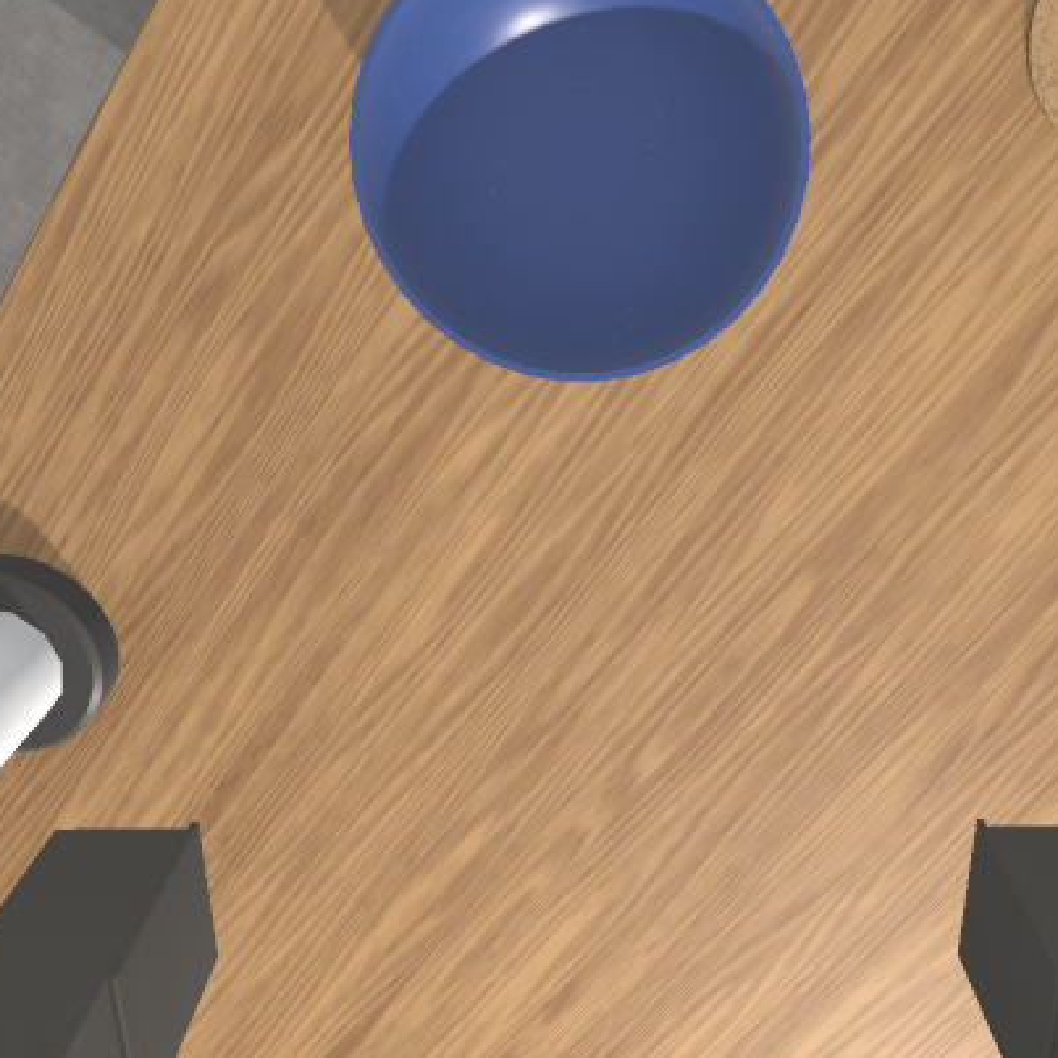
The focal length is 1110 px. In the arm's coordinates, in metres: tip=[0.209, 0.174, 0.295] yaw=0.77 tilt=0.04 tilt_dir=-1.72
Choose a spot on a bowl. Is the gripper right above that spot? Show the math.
Bowl: at (578, 140)
Going straight down, the gripper lands at: (614, 289)
Gap right in the picture ≈ -0.014 m
Gap up in the picture ≈ 0.052 m
Picture right, in the arm's axes = (cos(yaw), sin(yaw)) = (cos(0.77), sin(0.77)) = (0.718, 0.696)
Picture up, in the arm's axes = (-sin(yaw), cos(yaw)) = (-0.696, 0.718)
Move = gap right · picture right + gap up · picture up = -0.014 · (0.718, 0.696) + 0.052 · (-0.696, 0.718) = (-0.046, 0.028) m
Goal = tip + move = (0.209, 0.174) + (-0.046, 0.028) = (0.163, 0.202) m
Distance to move = √((-0.046)² + 0.028²) = 0.054 m
Lined up (within 0.02 m)? 0.054 ≥ 0.02, so no
